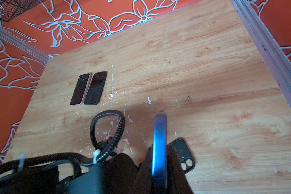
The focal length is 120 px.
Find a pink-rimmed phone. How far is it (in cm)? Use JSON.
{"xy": [80, 89], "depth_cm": 55.6}
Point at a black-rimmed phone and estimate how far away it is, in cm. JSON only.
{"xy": [95, 88], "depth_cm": 52.8}
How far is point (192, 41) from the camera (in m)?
0.474
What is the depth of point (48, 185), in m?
0.156
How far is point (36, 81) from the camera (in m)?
0.760
